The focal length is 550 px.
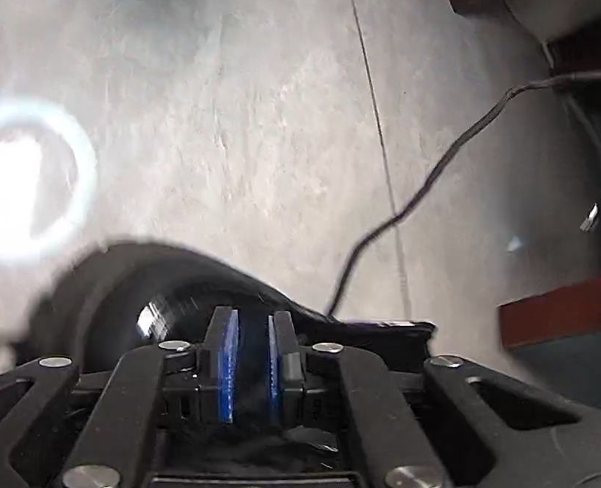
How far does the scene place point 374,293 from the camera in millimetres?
390

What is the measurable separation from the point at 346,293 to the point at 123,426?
301mm

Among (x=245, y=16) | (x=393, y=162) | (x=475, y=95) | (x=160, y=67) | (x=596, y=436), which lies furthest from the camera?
(x=475, y=95)

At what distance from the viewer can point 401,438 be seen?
0.075 metres

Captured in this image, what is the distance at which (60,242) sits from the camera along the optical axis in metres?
0.238

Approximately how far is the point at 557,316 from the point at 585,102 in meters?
0.617

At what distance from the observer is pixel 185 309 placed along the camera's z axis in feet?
0.692

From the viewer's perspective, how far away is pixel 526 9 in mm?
721

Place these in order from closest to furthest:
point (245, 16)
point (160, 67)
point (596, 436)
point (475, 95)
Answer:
point (596, 436), point (160, 67), point (245, 16), point (475, 95)

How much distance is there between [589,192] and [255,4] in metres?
0.691

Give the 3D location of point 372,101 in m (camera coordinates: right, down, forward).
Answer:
(0.059, -0.113, 0.427)

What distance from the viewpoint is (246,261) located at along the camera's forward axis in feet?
1.032

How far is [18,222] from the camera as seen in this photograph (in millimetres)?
226

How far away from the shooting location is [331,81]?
395 mm

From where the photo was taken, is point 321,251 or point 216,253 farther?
point 321,251

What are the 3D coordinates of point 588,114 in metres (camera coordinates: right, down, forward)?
(0.541, -0.225, 0.904)

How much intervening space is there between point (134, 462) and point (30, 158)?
210 millimetres

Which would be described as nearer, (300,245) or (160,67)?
(160,67)

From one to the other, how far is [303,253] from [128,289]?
0.158 m

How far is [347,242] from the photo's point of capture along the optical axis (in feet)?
1.240

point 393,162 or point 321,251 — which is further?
point 393,162

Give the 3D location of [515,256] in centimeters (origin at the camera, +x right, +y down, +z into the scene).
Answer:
(23.5, 1.8, 56.9)

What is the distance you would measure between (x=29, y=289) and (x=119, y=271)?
5.1cm
